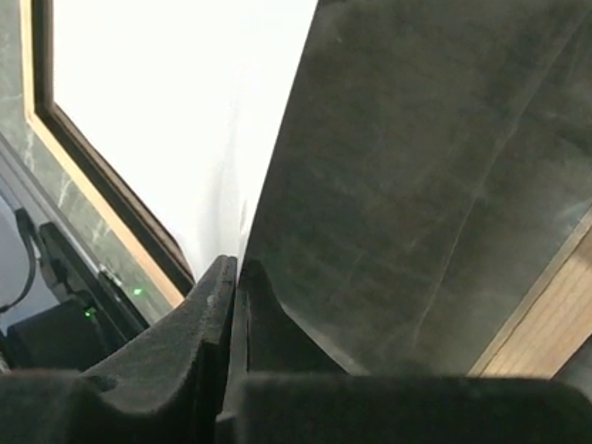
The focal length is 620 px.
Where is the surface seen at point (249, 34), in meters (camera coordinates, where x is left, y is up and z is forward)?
(0.019, 0.075, 0.242)

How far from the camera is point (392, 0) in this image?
192 mm

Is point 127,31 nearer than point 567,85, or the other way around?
point 567,85

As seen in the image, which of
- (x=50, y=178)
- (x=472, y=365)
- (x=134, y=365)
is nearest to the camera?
(x=134, y=365)

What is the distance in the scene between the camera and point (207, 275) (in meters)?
0.126

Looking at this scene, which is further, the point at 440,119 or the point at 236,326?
the point at 440,119

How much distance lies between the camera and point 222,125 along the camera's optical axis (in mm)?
275

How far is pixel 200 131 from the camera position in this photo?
28.6 cm

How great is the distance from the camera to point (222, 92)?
0.267 metres

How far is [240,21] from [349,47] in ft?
0.181

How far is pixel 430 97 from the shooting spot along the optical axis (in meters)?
0.194

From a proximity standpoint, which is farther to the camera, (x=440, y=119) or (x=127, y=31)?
(x=127, y=31)

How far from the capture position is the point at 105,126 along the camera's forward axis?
1.141ft

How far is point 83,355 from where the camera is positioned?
428 millimetres

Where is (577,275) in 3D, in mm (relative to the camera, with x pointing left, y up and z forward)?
(-67, -13, 153)

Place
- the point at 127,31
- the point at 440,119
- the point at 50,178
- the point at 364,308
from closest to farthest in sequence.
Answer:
the point at 440,119, the point at 364,308, the point at 127,31, the point at 50,178

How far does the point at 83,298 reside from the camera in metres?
0.454

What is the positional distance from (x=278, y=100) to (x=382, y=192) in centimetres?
5.7

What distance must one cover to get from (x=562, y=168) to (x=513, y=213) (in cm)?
2.2

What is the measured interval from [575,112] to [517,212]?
0.035m

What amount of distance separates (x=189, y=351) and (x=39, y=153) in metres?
0.441

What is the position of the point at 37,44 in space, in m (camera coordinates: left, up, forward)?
(0.156, 0.107, 0.358)

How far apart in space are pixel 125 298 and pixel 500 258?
308mm
